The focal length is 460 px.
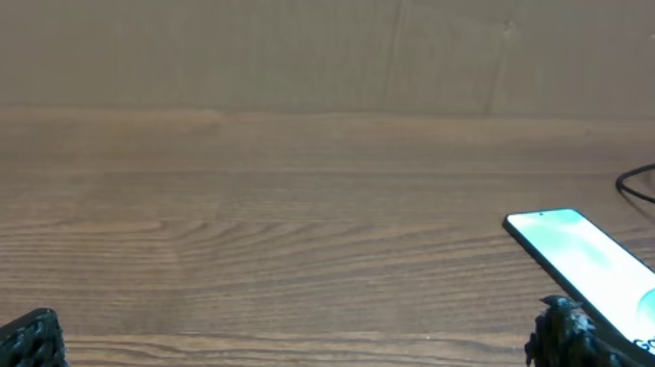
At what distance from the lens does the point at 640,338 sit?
0.32 m

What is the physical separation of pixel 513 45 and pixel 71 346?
1.939ft

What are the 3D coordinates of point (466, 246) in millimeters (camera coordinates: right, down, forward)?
(116, 53, 398)

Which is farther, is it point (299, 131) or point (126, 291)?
point (299, 131)

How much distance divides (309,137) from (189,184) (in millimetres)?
167

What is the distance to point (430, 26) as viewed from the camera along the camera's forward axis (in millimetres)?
580

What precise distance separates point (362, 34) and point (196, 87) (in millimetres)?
225

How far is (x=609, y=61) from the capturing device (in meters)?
0.64

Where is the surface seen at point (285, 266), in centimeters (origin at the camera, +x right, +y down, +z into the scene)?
(-3.4, 6.5, 35.7)

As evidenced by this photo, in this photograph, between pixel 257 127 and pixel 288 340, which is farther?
pixel 257 127

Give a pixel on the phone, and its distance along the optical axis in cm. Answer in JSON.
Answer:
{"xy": [616, 277], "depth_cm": 36.6}

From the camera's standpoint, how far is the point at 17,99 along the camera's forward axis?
22.26 inches

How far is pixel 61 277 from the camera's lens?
1.064ft

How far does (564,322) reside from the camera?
0.09 meters

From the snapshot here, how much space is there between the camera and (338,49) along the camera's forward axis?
58.2cm

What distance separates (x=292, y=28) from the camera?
0.56 m

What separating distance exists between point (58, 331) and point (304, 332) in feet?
0.77

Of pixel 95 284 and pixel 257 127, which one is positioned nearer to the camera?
pixel 95 284
